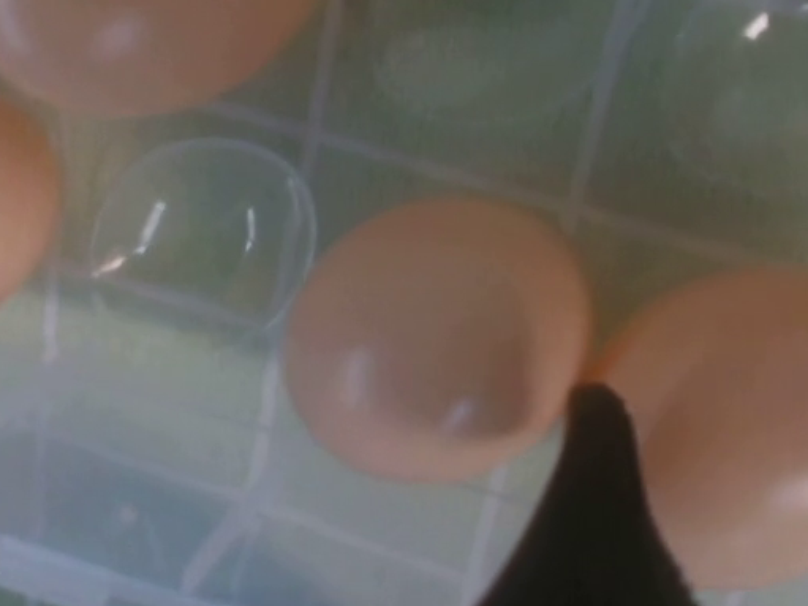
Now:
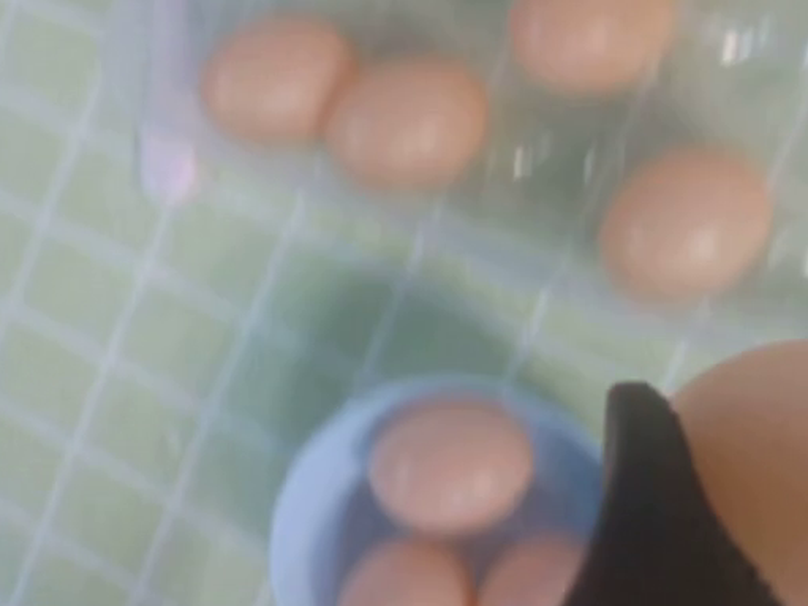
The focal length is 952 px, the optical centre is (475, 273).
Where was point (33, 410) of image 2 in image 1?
out of view
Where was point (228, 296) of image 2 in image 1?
out of view
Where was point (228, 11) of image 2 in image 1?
out of view
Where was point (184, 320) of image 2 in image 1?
out of view
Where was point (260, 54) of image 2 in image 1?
out of view
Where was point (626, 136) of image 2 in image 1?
[302, 146]
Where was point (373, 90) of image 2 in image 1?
out of view
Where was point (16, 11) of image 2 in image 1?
out of view
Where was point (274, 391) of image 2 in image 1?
out of view
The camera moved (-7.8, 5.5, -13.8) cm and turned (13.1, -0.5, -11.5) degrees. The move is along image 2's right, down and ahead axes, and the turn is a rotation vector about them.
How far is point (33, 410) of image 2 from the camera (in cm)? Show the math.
In image 1: out of view, so can't triangulate
Depth ≈ 38.3 cm
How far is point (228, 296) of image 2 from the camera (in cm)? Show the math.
In image 1: out of view, so can't triangulate
Depth ≈ 35.6 cm
